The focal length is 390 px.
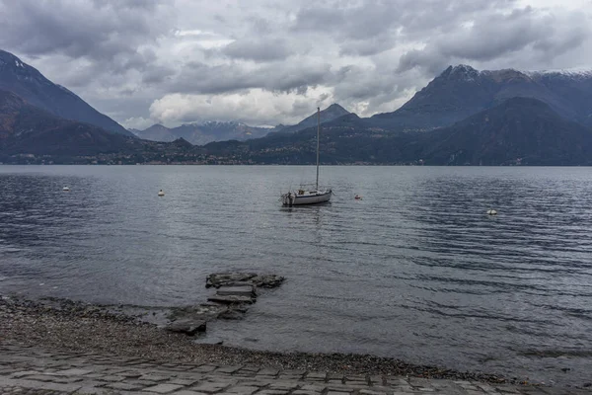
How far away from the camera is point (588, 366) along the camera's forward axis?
16094 mm

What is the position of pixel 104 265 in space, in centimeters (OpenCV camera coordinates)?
(-1583, 557, 3188)

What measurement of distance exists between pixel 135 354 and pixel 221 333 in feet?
15.4

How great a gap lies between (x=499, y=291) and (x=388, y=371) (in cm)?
1413

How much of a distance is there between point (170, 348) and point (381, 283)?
15175 millimetres

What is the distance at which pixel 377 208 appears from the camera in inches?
2707

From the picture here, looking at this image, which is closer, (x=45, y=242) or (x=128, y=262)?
(x=128, y=262)

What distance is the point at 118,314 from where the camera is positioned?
21688 mm

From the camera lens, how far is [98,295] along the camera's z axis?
2498 centimetres

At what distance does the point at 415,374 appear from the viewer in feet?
48.3

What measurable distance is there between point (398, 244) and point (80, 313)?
1137 inches

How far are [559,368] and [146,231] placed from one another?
139 ft

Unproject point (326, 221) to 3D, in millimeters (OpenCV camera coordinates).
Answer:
(4365, 3506, 56062)

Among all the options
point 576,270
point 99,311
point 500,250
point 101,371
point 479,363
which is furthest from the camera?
point 500,250

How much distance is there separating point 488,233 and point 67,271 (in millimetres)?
43965

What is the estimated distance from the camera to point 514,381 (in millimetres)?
14578

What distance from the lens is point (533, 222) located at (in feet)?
176

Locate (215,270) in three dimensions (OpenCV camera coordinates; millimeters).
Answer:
(-6355, 5731, 30547)

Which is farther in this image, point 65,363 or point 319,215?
point 319,215

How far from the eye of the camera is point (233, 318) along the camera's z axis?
69.3 ft

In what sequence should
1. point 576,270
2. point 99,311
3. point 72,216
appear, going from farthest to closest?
point 72,216, point 576,270, point 99,311

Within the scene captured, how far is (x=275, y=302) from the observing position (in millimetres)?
23406

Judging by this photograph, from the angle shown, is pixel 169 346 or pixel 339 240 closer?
pixel 169 346
